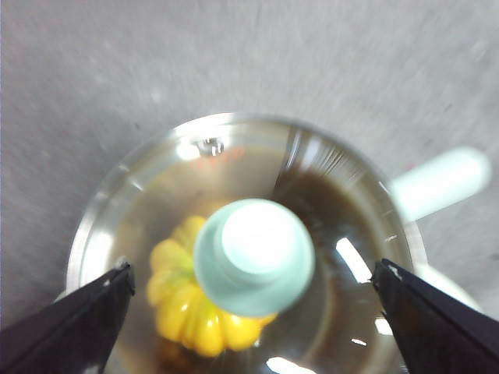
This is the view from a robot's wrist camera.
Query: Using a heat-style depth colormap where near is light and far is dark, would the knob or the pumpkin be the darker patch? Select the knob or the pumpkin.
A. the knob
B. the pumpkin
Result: B
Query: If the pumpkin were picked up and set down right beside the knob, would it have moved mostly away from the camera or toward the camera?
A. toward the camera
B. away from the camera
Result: A
